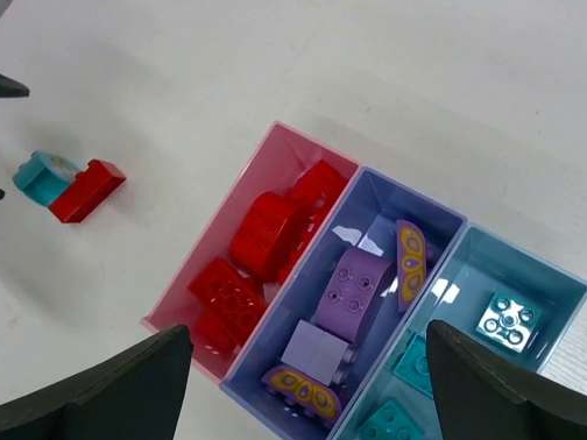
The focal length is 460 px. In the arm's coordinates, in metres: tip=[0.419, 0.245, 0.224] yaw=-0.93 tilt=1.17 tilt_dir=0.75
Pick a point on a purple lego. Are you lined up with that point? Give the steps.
Purple lego: at (351, 299)
Going straight down, the gripper lands at: (370, 365)
Gap right in the image ≈ -0.014 m
Gap up in the image ≈ 0.044 m
Image right, in the arm's axes = (cos(yaw), sin(yaw)) = (cos(-0.93), sin(-0.93)) = (0.598, -0.802)
Image up, in the arm's axes = (-sin(yaw), cos(yaw)) = (0.802, 0.598)
Move = gap right × image right + gap up × image up = -0.014 × (0.598, -0.802) + 0.044 × (0.802, 0.598) = (0.027, 0.038) m
New position = tip + move = (0.419, 0.245) + (0.027, 0.038) = (0.446, 0.283) m
Distance to move = √(0.027² + 0.038²) = 0.047 m
Lined up (within 0.02 m)? 0.047 ≥ 0.02, so no
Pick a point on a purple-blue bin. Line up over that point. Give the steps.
Purple-blue bin: at (374, 200)
Going straight down, the gripper lands at: (370, 365)
Gap right in the image ≈ 0.002 m
Gap up in the image ≈ 0.118 m
Image right, in the arm's axes = (cos(yaw), sin(yaw)) = (cos(-0.93), sin(-0.93)) = (0.598, -0.802)
Image up, in the arm's axes = (-sin(yaw), cos(yaw)) = (0.802, 0.598)
Move = gap right × image right + gap up × image up = 0.002 × (0.598, -0.802) + 0.118 × (0.802, 0.598) = (0.096, 0.069) m
New position = tip + move = (0.419, 0.245) + (0.096, 0.069) = (0.515, 0.314) m
Distance to move = √(0.096² + 0.069²) = 0.118 m
Lined up before moving (within 0.02 m)? 0.118 ≥ 0.02, so no
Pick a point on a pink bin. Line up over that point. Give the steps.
Pink bin: at (287, 154)
Going straight down, the gripper lands at: (370, 365)
Gap right in the image ≈ -0.059 m
Gap up in the image ≈ 0.157 m
Image right, in the arm's axes = (cos(yaw), sin(yaw)) = (cos(-0.93), sin(-0.93)) = (0.598, -0.802)
Image up, in the arm's axes = (-sin(yaw), cos(yaw)) = (0.802, 0.598)
Move = gap right × image right + gap up × image up = -0.059 × (0.598, -0.802) + 0.157 × (0.802, 0.598) = (0.091, 0.141) m
New position = tip + move = (0.419, 0.245) + (0.091, 0.141) = (0.510, 0.386) m
Distance to move = √(0.091² + 0.141²) = 0.168 m
Lined up before moving (within 0.02 m)? 0.168 ≥ 0.02, so no
